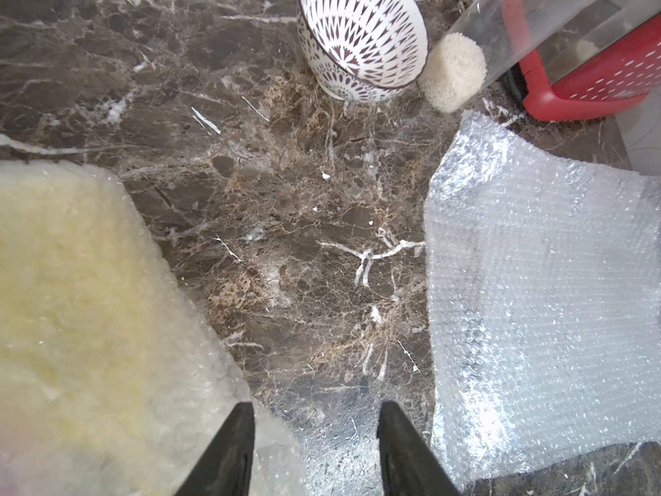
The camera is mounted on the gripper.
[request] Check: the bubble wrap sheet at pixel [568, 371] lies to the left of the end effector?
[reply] No.
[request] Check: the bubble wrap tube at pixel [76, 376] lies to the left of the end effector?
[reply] Yes.
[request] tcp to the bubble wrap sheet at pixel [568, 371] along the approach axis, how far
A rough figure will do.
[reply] 166 millimeters.
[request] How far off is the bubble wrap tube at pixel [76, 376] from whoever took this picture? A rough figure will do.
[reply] 106 millimeters.
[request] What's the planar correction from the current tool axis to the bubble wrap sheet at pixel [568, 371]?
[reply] Right by 280 millimeters, down by 161 millimeters.
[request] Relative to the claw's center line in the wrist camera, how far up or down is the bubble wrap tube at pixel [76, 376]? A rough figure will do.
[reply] Up by 3 millimeters.
